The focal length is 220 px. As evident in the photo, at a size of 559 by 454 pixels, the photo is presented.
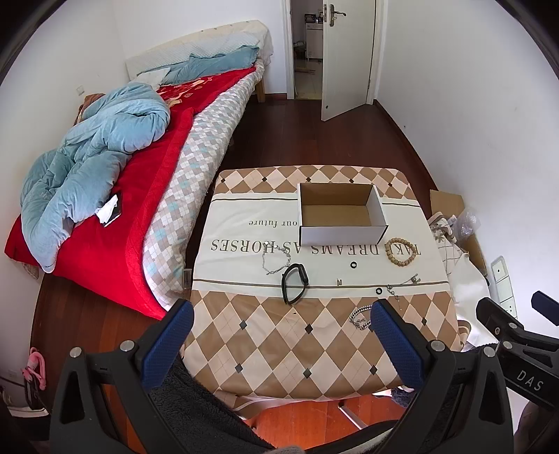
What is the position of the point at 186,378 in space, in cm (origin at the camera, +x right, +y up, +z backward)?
(-17.4, -25.8, -30.1)

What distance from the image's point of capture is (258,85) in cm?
179.6

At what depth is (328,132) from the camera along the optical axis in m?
1.541

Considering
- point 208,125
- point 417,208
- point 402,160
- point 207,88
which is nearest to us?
point 417,208

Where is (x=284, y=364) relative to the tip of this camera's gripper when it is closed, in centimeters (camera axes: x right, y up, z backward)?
(0.7, -18.9, -20.1)

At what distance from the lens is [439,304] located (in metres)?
0.362

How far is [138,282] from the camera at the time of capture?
439 mm

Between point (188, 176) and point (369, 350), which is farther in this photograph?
point (188, 176)

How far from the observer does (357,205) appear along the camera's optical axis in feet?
1.698

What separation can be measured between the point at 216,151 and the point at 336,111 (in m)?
1.457

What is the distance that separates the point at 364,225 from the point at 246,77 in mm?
1389

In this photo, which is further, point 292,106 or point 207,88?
point 292,106

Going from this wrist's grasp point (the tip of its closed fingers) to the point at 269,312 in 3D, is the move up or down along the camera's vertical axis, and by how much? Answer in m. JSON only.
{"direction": "down", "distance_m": 0.107}

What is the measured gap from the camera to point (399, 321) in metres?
0.082

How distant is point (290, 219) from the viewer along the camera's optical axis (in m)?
0.506

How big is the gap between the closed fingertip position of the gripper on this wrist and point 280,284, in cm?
29.4

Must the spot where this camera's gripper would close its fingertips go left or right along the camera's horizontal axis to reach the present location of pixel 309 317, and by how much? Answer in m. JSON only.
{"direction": "right", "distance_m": 0.053}

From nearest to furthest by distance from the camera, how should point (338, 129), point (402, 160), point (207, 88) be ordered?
point (207, 88), point (402, 160), point (338, 129)

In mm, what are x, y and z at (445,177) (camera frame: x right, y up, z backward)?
(979, 354, -968)

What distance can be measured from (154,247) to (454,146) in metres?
1.440

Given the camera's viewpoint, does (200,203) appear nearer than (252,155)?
Yes

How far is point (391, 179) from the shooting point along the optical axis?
57.2cm

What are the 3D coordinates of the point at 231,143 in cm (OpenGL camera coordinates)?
(-38.0, 71.8, -150.0)

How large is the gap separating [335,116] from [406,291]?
182.4cm

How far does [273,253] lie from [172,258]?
0.253m

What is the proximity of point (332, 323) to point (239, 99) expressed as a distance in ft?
3.874

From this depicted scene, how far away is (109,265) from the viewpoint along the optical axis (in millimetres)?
438
